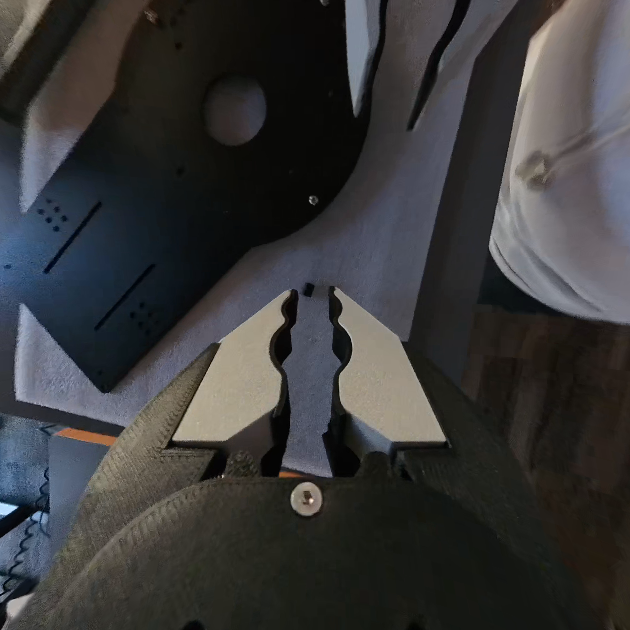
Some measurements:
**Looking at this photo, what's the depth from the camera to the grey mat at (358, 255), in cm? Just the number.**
16.4

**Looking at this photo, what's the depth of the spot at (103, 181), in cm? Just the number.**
17.4

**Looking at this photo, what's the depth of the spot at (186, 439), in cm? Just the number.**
6.5

